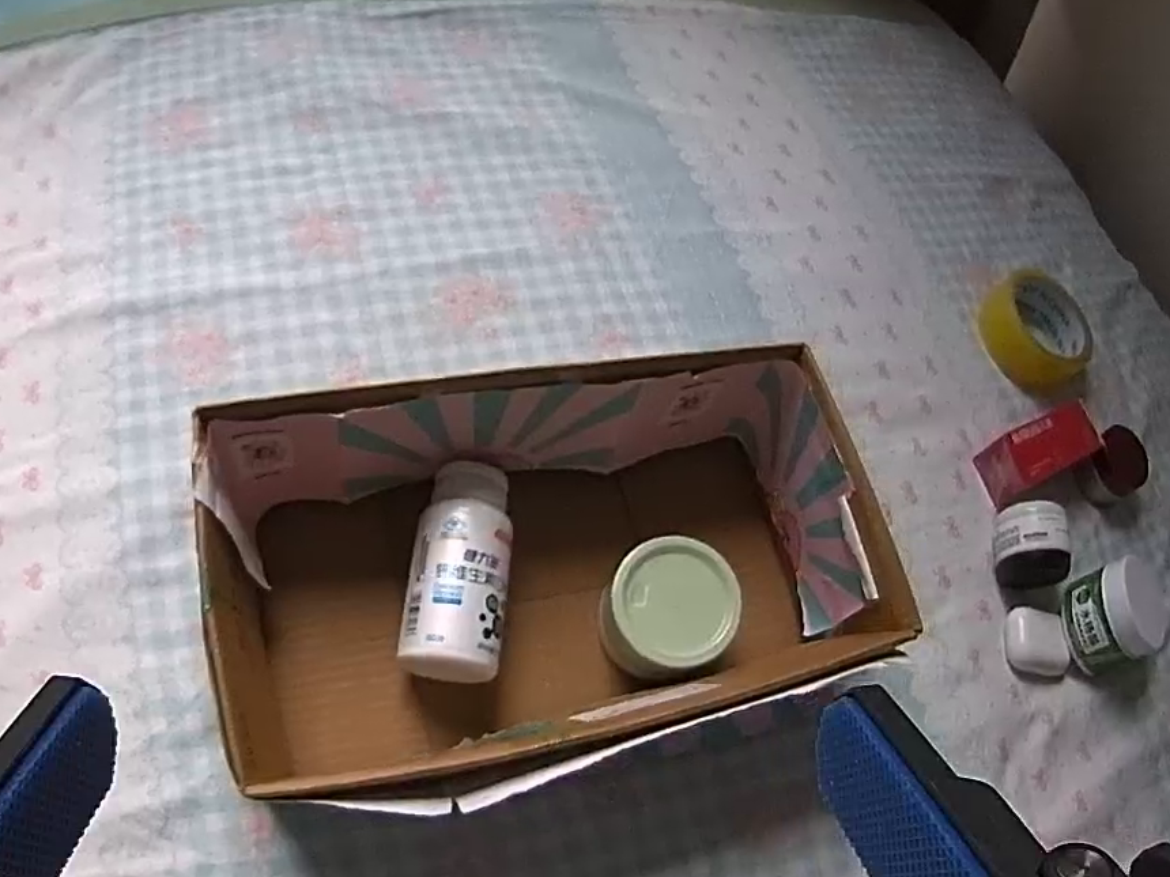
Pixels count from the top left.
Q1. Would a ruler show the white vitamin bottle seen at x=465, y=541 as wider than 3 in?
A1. Nope

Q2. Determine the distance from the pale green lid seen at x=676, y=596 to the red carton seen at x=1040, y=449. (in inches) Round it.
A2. 12

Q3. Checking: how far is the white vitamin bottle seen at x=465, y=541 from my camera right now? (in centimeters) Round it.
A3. 40

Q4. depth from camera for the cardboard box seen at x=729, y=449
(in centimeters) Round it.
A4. 49

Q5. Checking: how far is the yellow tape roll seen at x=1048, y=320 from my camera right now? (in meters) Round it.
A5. 0.57

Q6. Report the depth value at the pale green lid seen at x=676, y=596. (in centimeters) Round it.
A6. 41

